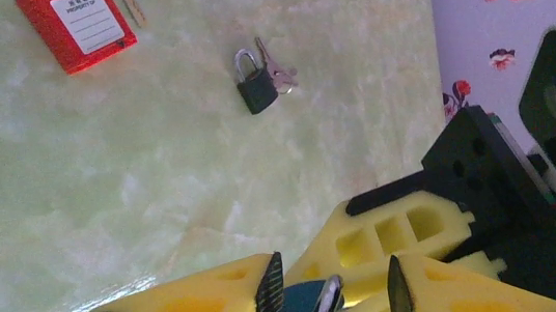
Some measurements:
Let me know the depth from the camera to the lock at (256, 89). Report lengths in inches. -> The depth is 13.1 in.
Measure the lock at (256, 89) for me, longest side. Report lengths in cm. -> About 5.0 cm, I think.
